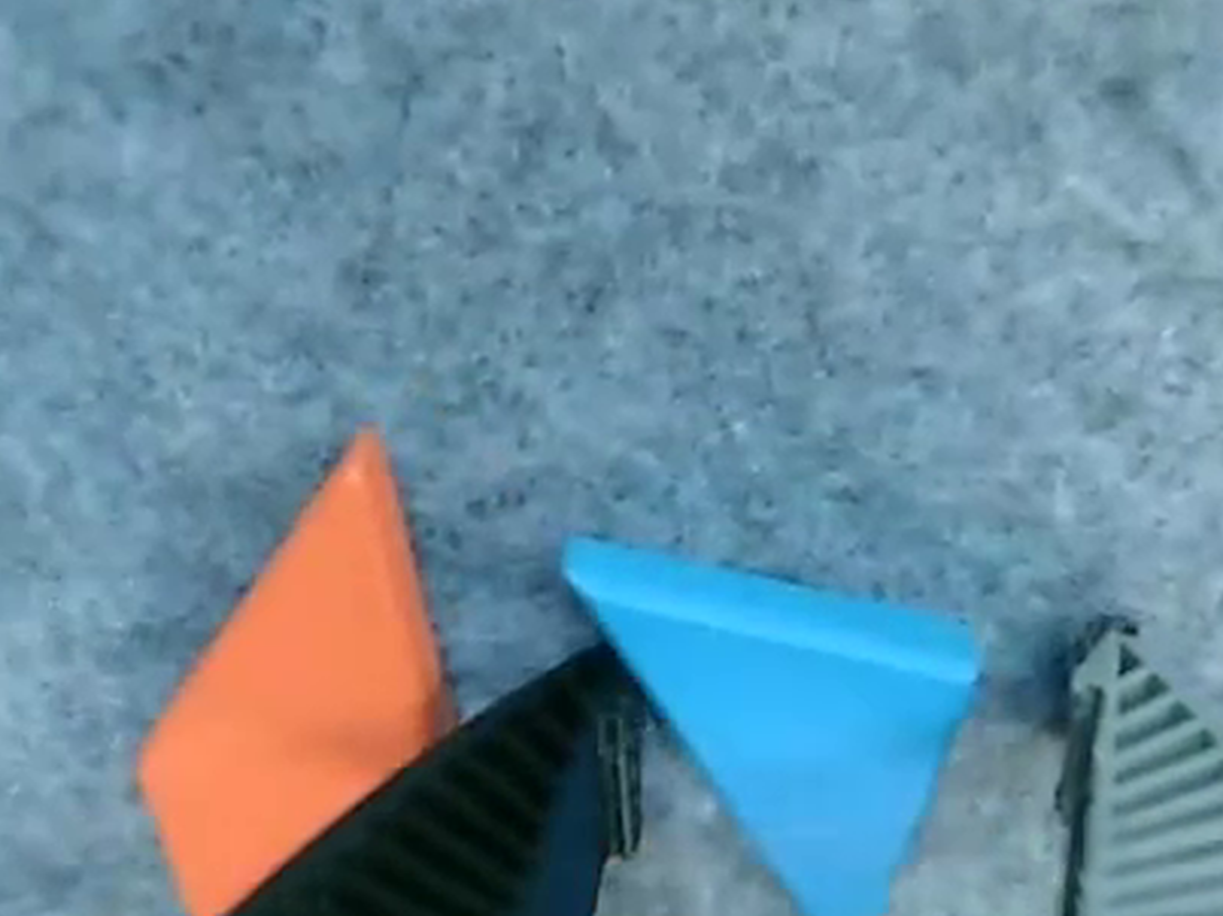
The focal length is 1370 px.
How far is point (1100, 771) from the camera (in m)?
0.100
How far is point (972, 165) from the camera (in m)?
0.100
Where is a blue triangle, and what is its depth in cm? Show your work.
Pixel: (787, 690)
Edges: (698, 765), (912, 610)
Apparent size = √((912 - 698)² + (765 - 610)²) = 264 px
Physical size ≈ 2.2 cm
Depth = focal length · physical size / apparent size = 1370 · 2.2 / 264 = 11.4 cm
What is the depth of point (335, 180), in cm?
10.1
